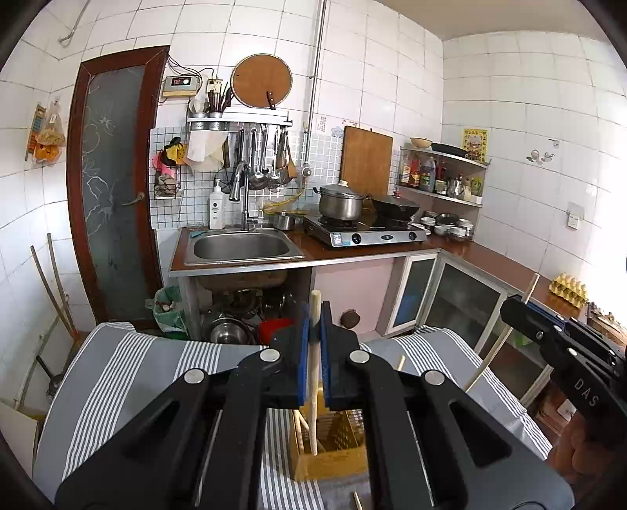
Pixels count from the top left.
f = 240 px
The grey cloth seen at column 129, row 364 or the spot at pixel column 346, row 224: which one is nearer the camera? Answer in JSON. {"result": "grey cloth seen at column 129, row 364"}
The spot at pixel column 274, row 102 or the spot at pixel column 222, row 254: which one is nearer the camera? Answer in JSON. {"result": "spot at pixel column 222, row 254"}
The spot at pixel column 253, row 241 or the spot at pixel column 377, row 346: which one is nearer the camera? Answer in JSON. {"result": "spot at pixel column 377, row 346"}
